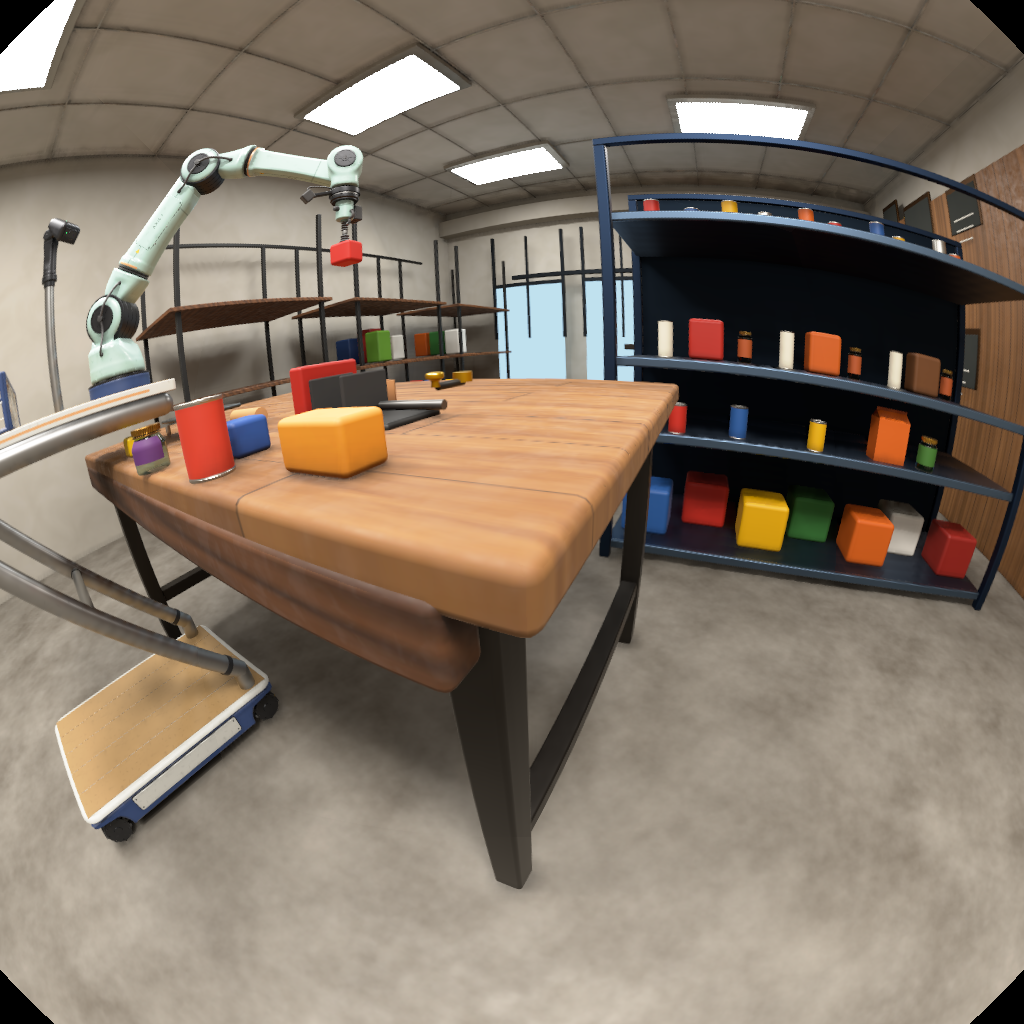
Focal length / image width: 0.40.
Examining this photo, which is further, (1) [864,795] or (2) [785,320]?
(2) [785,320]

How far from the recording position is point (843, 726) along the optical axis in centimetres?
80.8

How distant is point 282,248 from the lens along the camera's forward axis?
294.5 centimetres

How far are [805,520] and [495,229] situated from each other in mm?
5595

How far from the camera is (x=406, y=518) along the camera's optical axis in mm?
251

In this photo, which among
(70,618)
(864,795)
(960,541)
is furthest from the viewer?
(960,541)

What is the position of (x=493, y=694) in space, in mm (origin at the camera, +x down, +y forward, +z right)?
(157, 333, -16)

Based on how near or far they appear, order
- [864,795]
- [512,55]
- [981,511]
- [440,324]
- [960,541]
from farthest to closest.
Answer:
[440,324] > [512,55] > [981,511] > [960,541] > [864,795]

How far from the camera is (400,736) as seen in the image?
0.977 meters

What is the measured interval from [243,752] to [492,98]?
430.0 cm

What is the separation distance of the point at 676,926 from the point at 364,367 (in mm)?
3739

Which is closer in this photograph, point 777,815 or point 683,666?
point 777,815

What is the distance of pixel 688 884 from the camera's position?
54.3cm

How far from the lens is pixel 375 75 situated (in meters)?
1.577

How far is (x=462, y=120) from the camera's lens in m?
2.507

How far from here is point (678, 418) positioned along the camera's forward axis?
5.049 feet

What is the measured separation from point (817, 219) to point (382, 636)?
102.49 inches

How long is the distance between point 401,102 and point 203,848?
13.884 feet

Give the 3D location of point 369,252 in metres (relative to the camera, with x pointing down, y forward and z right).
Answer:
(-3.168, 4.162, -1.740)

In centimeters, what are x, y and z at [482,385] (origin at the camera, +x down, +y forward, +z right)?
(-33.6, 106.5, -7.8)

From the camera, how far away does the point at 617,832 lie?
0.694 meters

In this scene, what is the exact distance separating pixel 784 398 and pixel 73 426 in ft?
9.020

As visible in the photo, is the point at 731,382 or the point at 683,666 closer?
the point at 683,666
